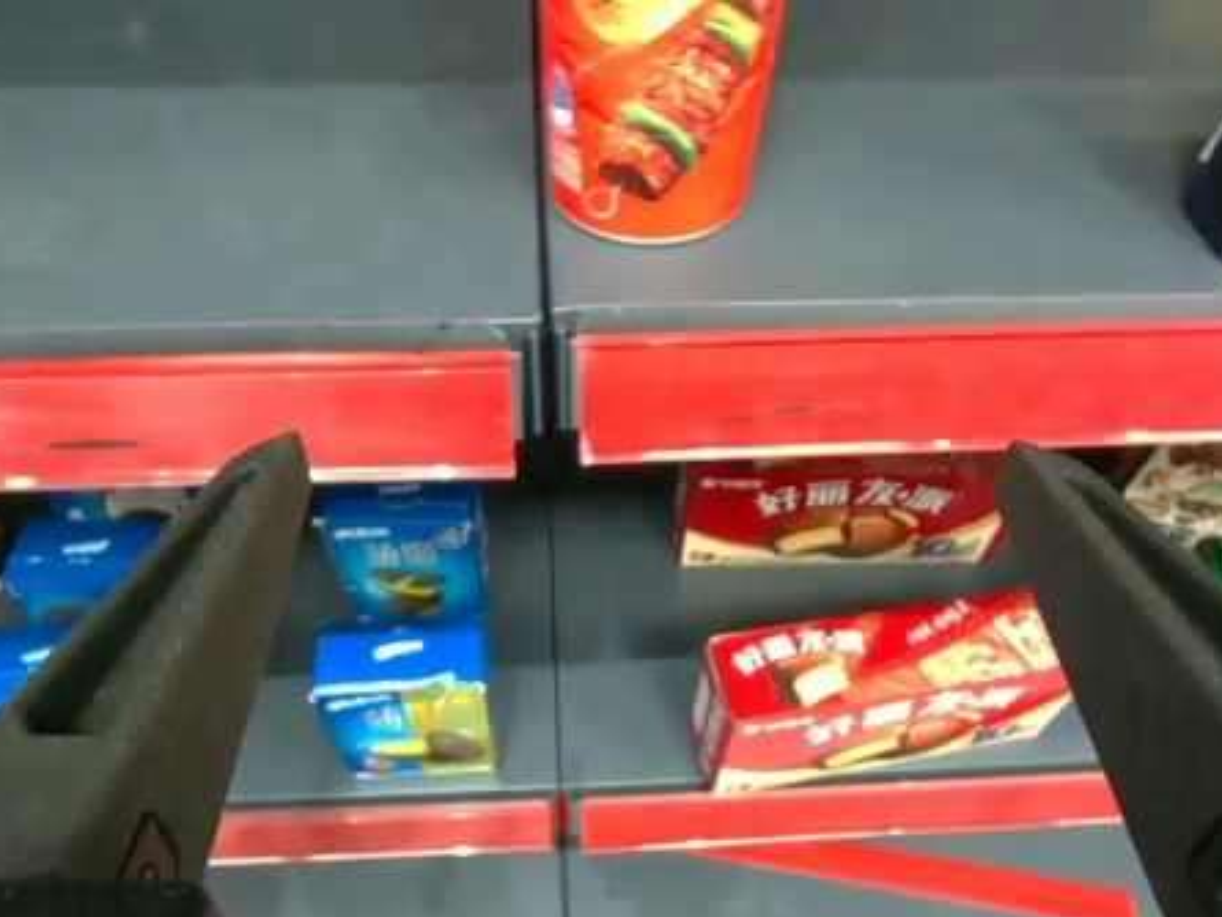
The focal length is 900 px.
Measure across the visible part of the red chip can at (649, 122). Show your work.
Physical size ≈ 6.8 cm
Edges: (547, 122), (759, 122)
Size in the image = 759 - 547 = 212 px
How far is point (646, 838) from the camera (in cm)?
64.1
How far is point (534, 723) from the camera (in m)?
0.650
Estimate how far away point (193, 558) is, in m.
0.099
